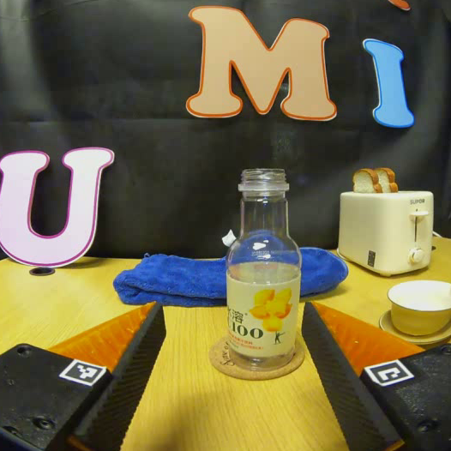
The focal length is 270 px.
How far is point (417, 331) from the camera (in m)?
0.176
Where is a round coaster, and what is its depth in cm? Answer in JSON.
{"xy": [219, 352], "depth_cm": 21.0}
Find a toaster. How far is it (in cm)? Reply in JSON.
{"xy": [386, 219], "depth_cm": 39.7}
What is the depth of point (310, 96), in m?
0.595
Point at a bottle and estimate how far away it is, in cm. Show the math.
Pixel: (264, 251)
Edge pixels: (226, 269), (299, 269)
Span in pixels = 299 − 226 = 73 px
Real span ≈ 5.2 cm
Depth = focal length × real span ÷ span in pixels = 270 × 5.2 ÷ 73 = 19.2 cm
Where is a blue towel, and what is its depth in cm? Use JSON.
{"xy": [180, 281], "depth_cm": 34.9}
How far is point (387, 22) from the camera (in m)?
0.638
